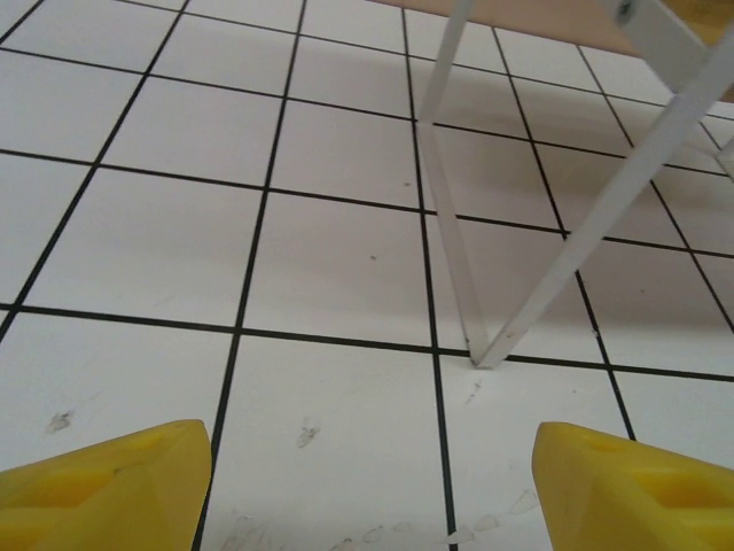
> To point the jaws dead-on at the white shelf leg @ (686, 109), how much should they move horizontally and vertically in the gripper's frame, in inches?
Right: 3.3 in, up: 2.3 in.
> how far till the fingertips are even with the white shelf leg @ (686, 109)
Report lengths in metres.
0.057 m.
